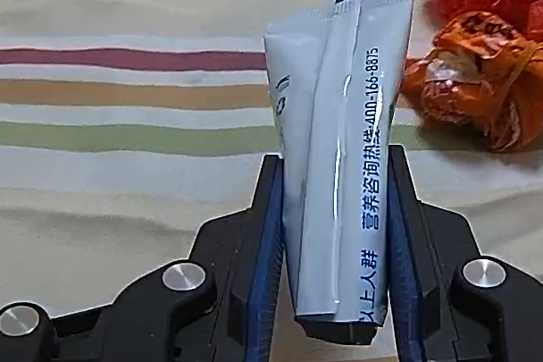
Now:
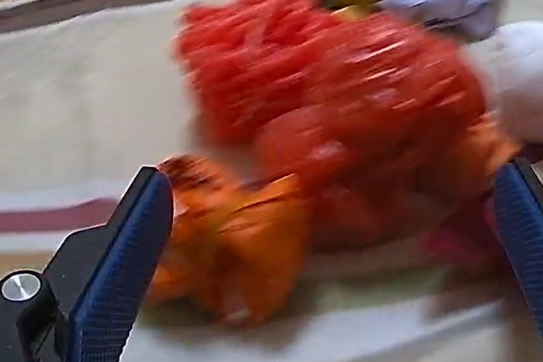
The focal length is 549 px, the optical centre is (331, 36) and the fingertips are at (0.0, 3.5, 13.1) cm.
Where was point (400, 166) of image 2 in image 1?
out of view
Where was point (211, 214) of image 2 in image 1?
[518, 49]
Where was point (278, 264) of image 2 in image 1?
out of view
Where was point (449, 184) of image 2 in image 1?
out of view
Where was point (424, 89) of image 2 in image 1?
out of view
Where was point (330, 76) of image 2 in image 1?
out of view
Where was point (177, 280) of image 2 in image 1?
[483, 99]
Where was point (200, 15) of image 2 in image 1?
out of view
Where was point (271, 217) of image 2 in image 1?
out of view
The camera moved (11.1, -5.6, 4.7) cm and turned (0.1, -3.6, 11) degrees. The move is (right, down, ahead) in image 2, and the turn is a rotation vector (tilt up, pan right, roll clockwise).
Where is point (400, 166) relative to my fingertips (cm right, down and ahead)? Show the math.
Same point in image 1: out of view, so can't triangulate
Estimated depth: about 14.8 cm
Right of the camera = (x - centre x) * depth / focal length = (400 - 331) * 14.8 / 549 = 1.9 cm
Down from the camera = (y - centre y) * depth / focal length = (166 - 36) * 14.8 / 549 = 3.5 cm
Offset = (right, down, depth) - fingertips = (1.9, 3.5, 14.8) - (0.0, 3.5, 13.1) = (1.9, 0.0, 1.7) cm
Is that point where the fingertips would close? no
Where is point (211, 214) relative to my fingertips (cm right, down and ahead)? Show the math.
Same point in image 1: (518, 49)
Lens distortion: large, but it mostly cancels out here
Without the rotation = (518, 49) rotated by (-0.1, 3.6, -11) degrees = (556, 10)
Shift in x = 556 - 211 = 345 px
Pixels from centre = 556 - 331 = 225 px
Depth = (focal length * move right - pixels from centre * move ahead) / shift = (549 * 11.1 - 225 * 4.7) / 345 = (6093.9 - 1057.5) / 345 = 5036.4 / 345 = 14.6 cm
Right of the camera: about -3.4 cm
Down from the camera: about 5.0 cm
Offset = (right, down, depth) - fingertips = (-3.4, 5.0, 14.6) - (0.0, 3.5, 13.1) = (-3.4, 1.5, 1.5) cm
Is that point where the fingertips would close? no
